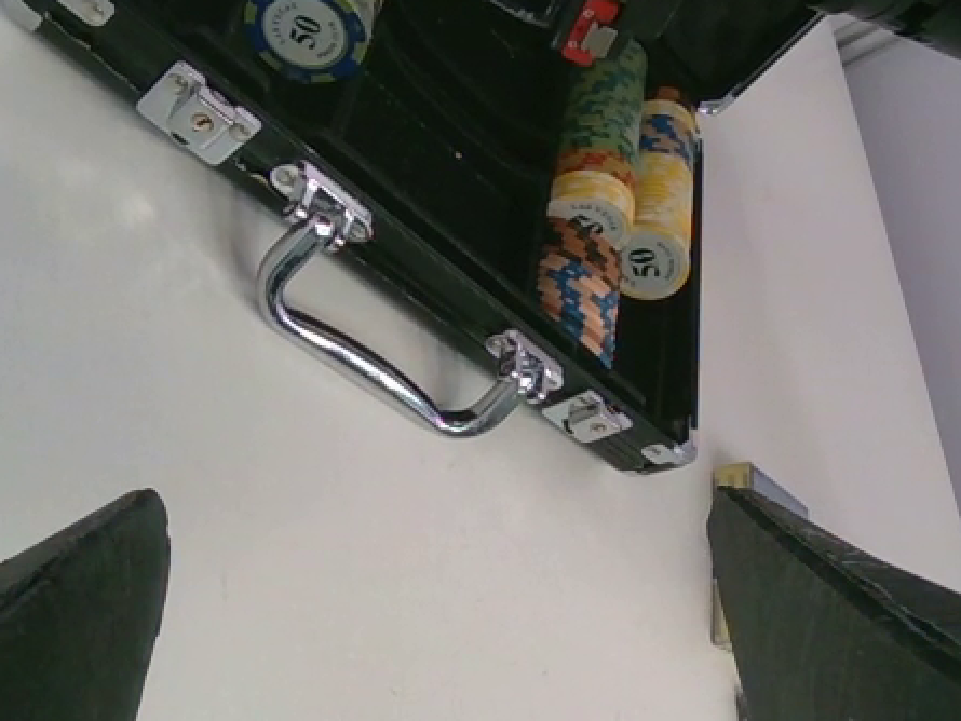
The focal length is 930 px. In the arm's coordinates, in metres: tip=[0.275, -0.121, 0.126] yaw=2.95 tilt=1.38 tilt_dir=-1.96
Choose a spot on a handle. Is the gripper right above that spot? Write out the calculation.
Handle: at (353, 357)
Where the gripper would land: (91, 611)
Offset right in the image ≈ 0.070 m
Offset up in the image ≈ 0.090 m
Image right, in the arm's axes = (cos(yaw), sin(yaw)) = (cos(2.95), sin(2.95)) = (-0.982, 0.190)
Image up, in the arm's axes = (-sin(yaw), cos(yaw)) = (-0.190, -0.982)
Move = offset right · image right + offset up · image up = 0.070 · (-0.982, 0.190) + 0.090 · (-0.190, -0.982) = (-0.086, -0.075) m
Target = tip + move = (0.275, -0.121) + (-0.086, -0.075) = (0.189, -0.196) m
Distance to move = √((-0.086)² + (-0.075)²) = 0.114 m
Lined up (within 0.02 m)? 0.114 ≥ 0.02, so no
